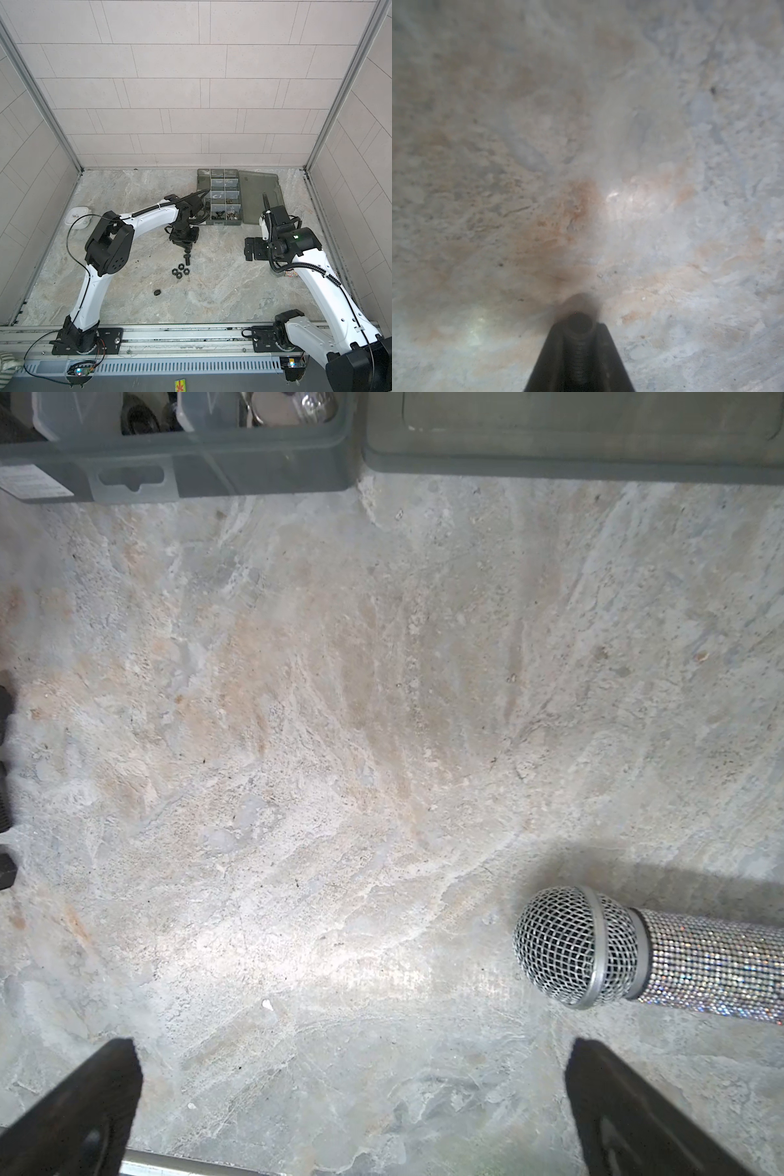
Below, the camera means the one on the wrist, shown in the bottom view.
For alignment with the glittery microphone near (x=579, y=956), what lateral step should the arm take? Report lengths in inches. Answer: Right by 3.8 in.
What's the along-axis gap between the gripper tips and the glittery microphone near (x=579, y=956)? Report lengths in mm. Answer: About 75 mm.
